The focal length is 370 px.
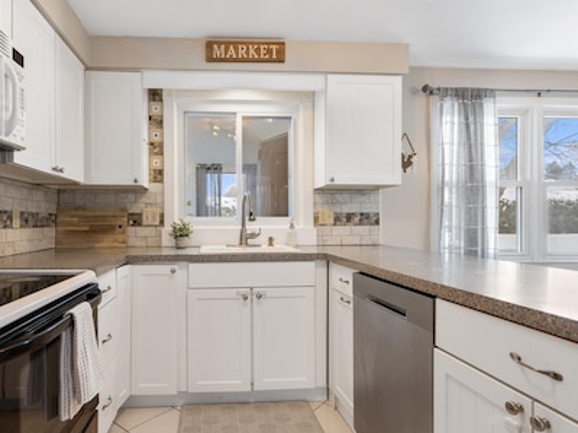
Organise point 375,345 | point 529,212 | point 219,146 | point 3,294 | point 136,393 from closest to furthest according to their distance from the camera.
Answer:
1. point 3,294
2. point 375,345
3. point 136,393
4. point 219,146
5. point 529,212

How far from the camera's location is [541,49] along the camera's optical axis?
10.1 feet

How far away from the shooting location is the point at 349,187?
9.37 feet

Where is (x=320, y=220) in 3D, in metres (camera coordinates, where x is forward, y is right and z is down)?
(2.90, 0.22, 0.04)

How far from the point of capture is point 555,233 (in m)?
3.49

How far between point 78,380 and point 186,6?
6.81ft

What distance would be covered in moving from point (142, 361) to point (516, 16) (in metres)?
3.12

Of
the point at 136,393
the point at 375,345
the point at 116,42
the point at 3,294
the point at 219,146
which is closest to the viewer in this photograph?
the point at 3,294

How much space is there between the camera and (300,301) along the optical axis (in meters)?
2.22

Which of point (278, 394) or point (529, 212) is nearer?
point (278, 394)

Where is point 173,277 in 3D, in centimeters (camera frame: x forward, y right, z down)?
(207, -70, 36)

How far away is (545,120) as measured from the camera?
355cm

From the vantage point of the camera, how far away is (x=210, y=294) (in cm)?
210

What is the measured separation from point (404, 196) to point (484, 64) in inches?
48.6

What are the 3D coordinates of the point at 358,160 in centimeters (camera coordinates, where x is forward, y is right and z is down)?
(271, 47, -39)

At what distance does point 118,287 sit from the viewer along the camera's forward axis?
5.89 feet

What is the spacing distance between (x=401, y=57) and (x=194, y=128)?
1.59 metres

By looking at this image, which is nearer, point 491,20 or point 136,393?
point 136,393

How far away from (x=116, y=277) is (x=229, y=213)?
1215 millimetres

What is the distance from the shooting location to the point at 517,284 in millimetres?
1156

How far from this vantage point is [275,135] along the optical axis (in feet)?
9.77

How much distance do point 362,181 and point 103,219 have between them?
6.19 ft

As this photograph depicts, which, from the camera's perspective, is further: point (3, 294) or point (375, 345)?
point (375, 345)
